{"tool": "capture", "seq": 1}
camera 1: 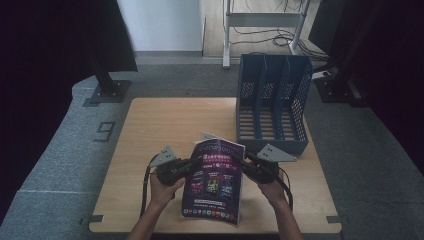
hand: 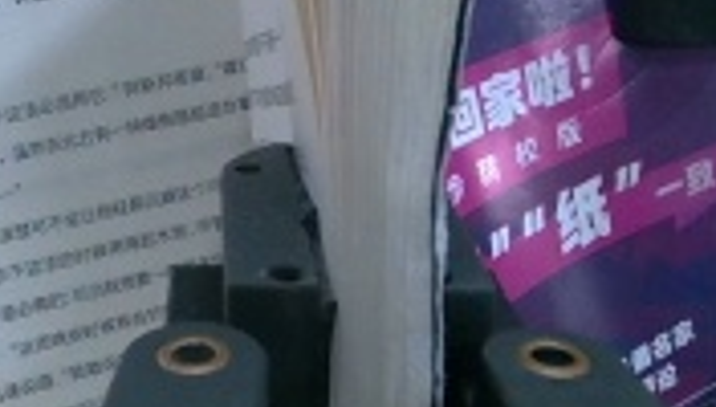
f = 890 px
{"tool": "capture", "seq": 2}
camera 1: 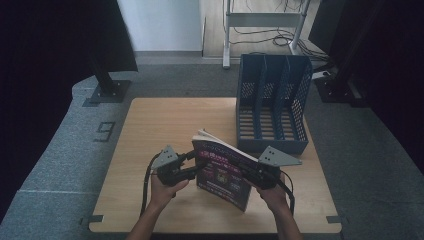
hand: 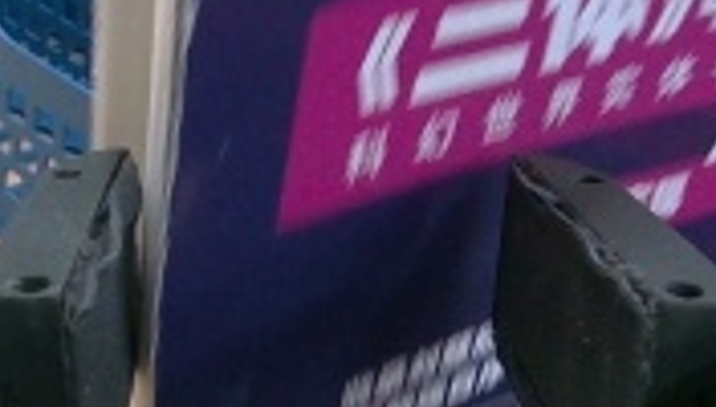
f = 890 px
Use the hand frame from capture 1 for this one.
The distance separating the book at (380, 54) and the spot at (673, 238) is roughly 11.4 cm.
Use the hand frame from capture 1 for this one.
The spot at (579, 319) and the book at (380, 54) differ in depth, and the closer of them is the book at (380, 54).
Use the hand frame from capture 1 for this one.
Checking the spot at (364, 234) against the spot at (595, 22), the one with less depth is the spot at (364, 234).
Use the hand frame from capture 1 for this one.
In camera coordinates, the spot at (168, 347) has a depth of 7.6 cm.
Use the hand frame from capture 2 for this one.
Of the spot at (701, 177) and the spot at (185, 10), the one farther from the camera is the spot at (701, 177).
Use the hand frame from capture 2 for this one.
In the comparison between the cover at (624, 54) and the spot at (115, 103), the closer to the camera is the spot at (115, 103).
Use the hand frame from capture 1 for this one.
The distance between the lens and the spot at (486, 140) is 15.6 cm.
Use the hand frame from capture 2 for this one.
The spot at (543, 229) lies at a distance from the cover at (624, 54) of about 4.6 cm.
